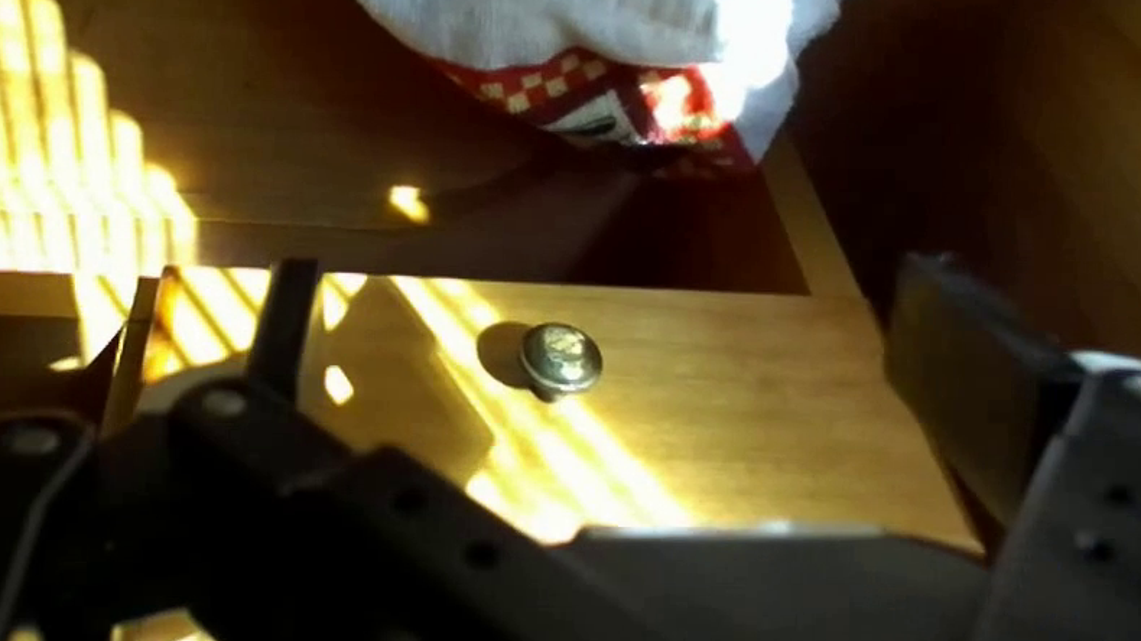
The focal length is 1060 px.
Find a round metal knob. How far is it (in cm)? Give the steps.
Location: (561, 357)
Edges: (521, 366), (599, 349)
Size in the image = √((599 − 521)² + (366 − 349)²) = 80 px
True size ≈ 2.1 cm
Distance from the camera = focal length × true size ÷ size in the image = 1060 × 2.1 ÷ 80 = 27.8 cm
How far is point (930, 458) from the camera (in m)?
0.275
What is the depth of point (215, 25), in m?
0.435
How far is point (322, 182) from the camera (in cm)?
49.9
